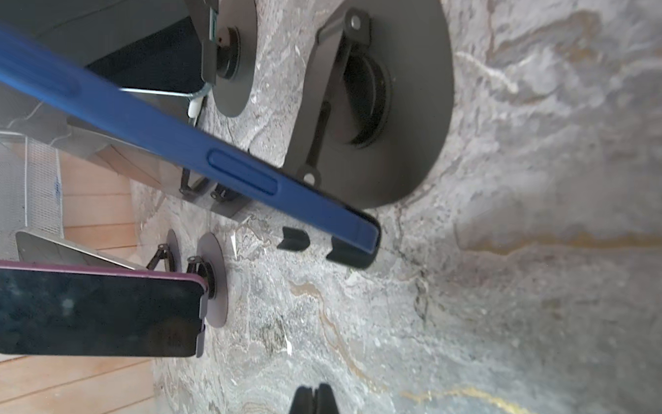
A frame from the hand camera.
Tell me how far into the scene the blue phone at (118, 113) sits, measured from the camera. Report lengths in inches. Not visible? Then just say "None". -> 2.2
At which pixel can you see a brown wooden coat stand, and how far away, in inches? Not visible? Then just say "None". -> None
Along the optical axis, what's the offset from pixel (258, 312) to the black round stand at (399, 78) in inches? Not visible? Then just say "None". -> -4.1
